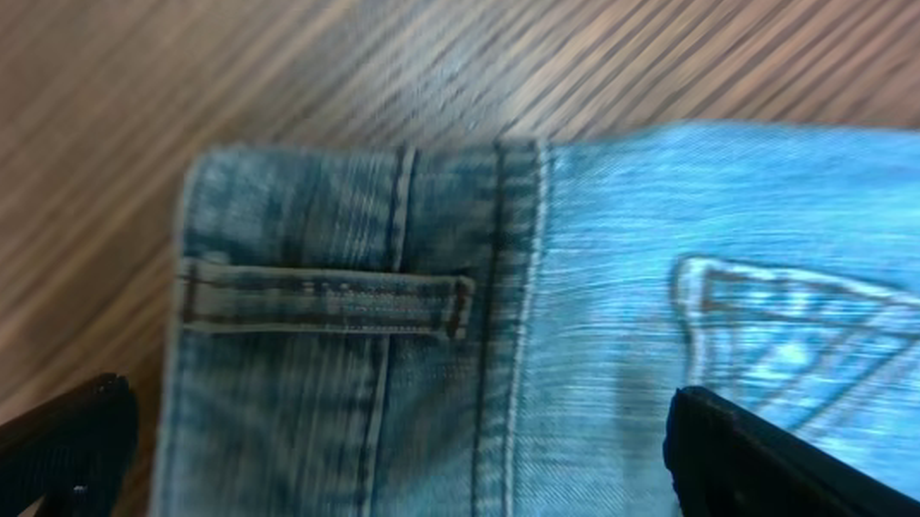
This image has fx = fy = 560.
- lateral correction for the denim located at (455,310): Right.
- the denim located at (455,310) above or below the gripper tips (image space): Above.
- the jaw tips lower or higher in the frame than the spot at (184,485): Higher.
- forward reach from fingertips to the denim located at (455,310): 22 millimeters.
